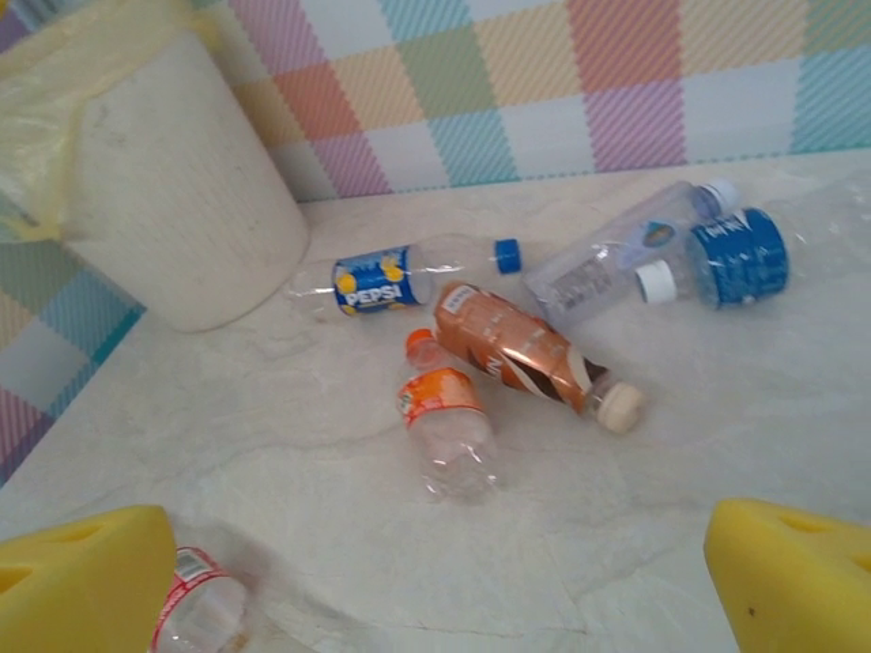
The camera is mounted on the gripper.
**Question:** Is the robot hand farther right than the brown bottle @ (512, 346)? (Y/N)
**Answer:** N

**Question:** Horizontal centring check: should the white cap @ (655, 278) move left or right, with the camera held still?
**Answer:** left

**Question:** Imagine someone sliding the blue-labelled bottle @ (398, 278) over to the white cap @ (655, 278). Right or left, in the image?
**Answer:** right

